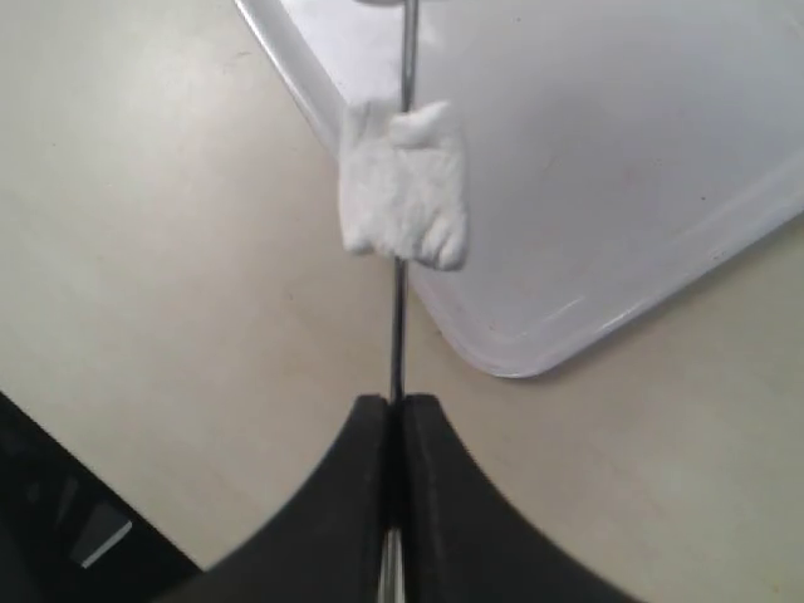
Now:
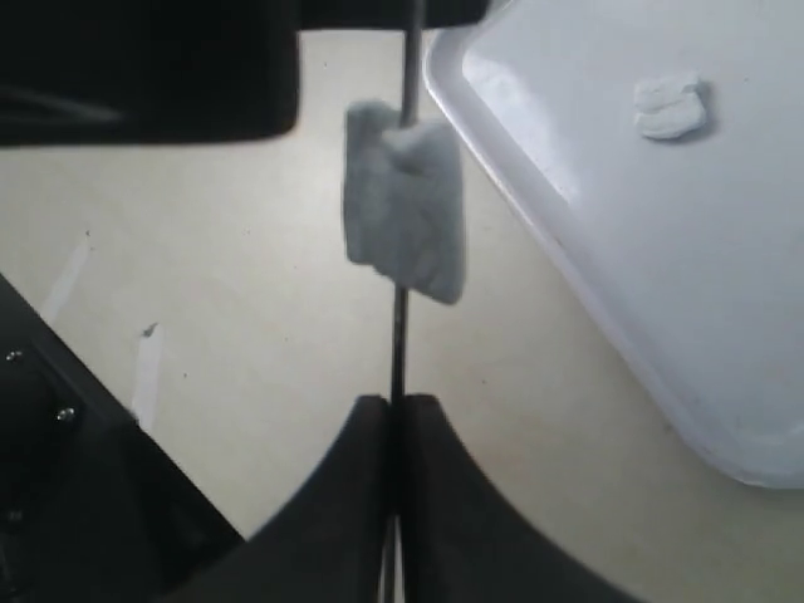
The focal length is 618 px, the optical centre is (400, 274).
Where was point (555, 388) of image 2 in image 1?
[350, 301]
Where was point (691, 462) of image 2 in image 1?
[454, 361]
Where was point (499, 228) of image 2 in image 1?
[304, 150]
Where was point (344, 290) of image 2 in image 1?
[155, 208]
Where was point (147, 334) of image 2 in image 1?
out of view
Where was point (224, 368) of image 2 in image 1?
[31, 286]
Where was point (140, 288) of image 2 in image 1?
out of view
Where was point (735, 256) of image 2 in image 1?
[499, 184]
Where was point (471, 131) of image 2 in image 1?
[278, 49]
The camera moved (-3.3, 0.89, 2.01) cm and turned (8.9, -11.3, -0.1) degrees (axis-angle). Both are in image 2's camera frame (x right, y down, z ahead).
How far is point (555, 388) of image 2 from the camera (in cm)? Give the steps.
Same point in image 1: (350, 301)
Lens distortion: small
Corrected for the turn = (350, 301) rotated by (-8.9, 11.3, 0.1) degrees = (473, 399)
Parallax in x = 473 - 555 = -82 px
Pixels from centre = 473 - 400 = 73 px
Depth = (focal length · move right - pixels from centre · move ahead) / parallax = (618 · (-3.3) - 73 · 2.01) / (-82) = (-2039.4 - 146.73) / (-82) = -2186.13 / (-82) = 26.7 cm
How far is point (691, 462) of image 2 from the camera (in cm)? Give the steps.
Same point in image 1: (454, 361)
Lens distortion: small
Corrected for the turn = (454, 361) rotated by (-8.9, 11.3, 0.1) degrees = (585, 468)
Parallax in x = 585 - 691 = -106 px
Pixels from centre = 585 - 400 = 185 px
Depth = (focal length · move right - pixels from centre · move ahead) / parallax = (618 · (-3.3) - 185 · 2.01) / (-106) = (-2039.4 - 371.85) / (-106) = -2411.25 / (-106) = 22.7 cm
